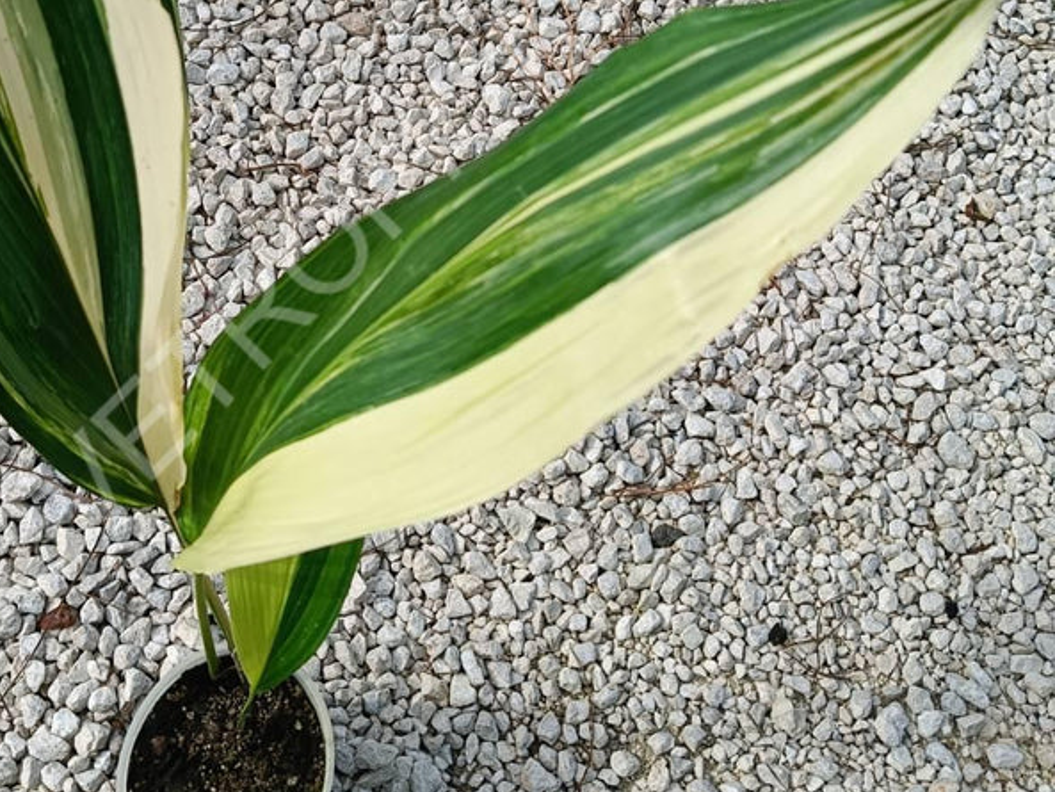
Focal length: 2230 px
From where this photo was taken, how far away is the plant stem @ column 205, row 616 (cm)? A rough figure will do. Estimated at 121 cm.
